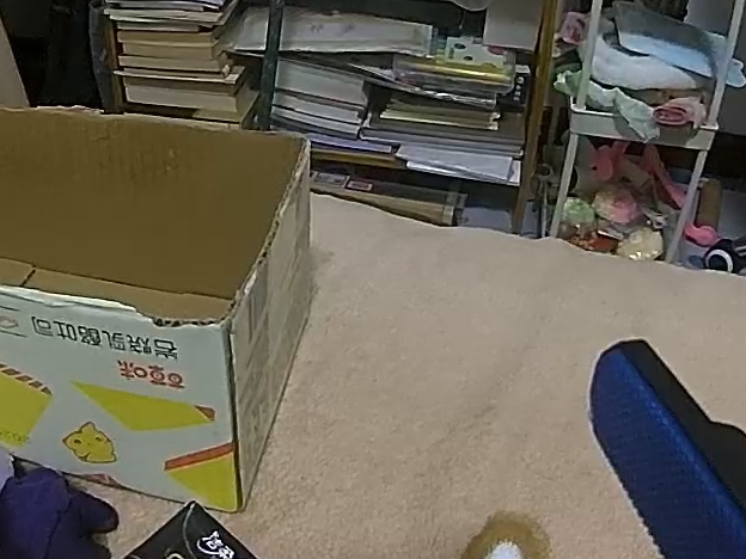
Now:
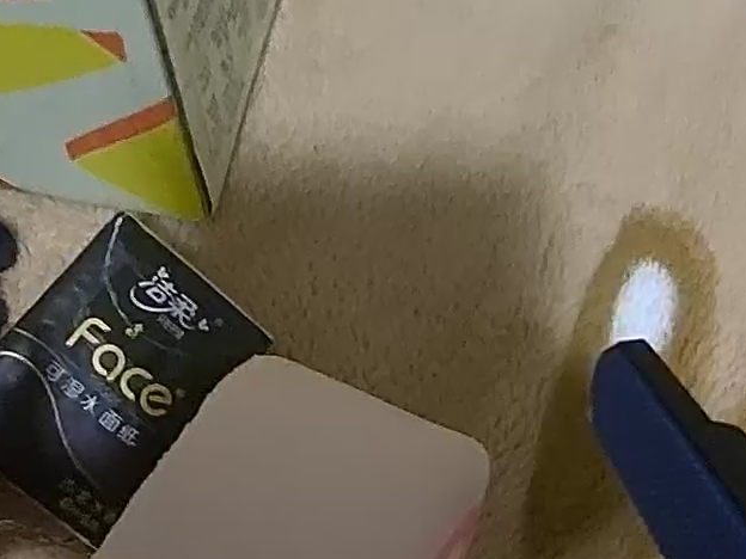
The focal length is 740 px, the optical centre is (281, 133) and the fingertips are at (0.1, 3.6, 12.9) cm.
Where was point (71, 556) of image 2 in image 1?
out of view
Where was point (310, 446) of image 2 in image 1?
out of view
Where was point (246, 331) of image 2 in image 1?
out of view
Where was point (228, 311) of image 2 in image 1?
[249, 556]
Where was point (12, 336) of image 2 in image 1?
out of view
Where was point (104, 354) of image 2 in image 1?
out of view
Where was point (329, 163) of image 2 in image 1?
[310, 486]
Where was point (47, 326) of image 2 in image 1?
[147, 557]
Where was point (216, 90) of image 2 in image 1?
[251, 440]
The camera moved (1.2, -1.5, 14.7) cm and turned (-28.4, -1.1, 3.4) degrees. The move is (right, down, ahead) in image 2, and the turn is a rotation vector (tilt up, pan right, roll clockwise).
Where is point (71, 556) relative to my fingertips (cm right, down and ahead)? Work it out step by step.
Same point in image 1: out of view, so can't triangulate
Depth by eye ≈ 15.3 cm
Right of the camera ≈ -5.1 cm
Down from the camera ≈ 10.3 cm
Offset = (right, down, depth) - fingertips = (-5.1, 10.3, 15.3) - (0.1, 3.6, 12.9) = (-5.2, 6.7, 2.4) cm
Between the fingers? no
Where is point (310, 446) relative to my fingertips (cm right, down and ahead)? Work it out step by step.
Same point in image 1: out of view, so can't triangulate
Depth by eye ≈ 12.2 cm
Right of the camera ≈ 0.5 cm
Down from the camera ≈ 5.5 cm
Offset = (right, down, depth) - fingertips = (0.5, 5.5, 12.2) - (0.1, 3.6, 12.9) = (0.4, 1.9, -0.7) cm
Between the fingers? maybe
